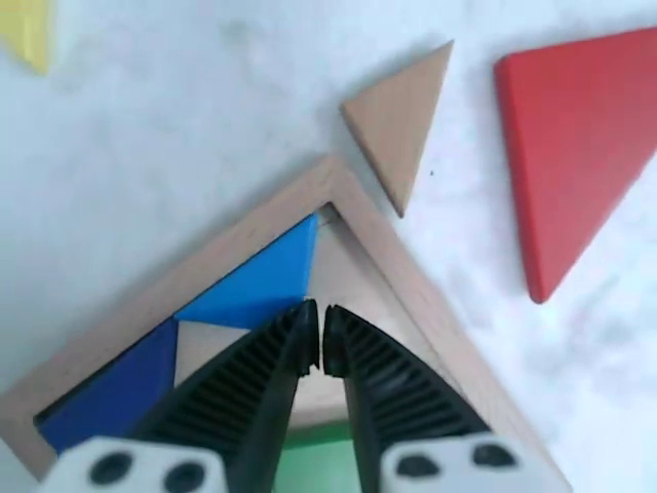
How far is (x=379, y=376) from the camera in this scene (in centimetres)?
9.5

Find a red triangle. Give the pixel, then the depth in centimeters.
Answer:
(575, 144), 12.4 centimeters

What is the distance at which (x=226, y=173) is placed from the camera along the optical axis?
12.3 cm

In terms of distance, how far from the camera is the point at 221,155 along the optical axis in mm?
122

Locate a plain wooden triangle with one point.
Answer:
(399, 115)

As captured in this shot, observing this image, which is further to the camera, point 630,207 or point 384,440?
point 630,207

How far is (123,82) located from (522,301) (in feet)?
0.405

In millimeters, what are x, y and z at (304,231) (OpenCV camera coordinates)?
(-10, -4, 123)

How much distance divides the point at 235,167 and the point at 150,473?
3.03 inches

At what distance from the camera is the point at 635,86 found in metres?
0.124

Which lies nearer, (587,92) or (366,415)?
(366,415)

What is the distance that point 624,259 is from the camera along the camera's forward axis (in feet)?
0.445

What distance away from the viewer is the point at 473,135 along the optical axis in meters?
0.127

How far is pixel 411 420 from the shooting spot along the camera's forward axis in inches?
3.31

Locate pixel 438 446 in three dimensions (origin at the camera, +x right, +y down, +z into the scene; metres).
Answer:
(0.015, 0.032, 0.074)

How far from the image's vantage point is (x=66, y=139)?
0.390ft

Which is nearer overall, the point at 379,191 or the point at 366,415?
the point at 366,415

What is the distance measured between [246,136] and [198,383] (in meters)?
0.064

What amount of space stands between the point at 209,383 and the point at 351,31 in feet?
0.305
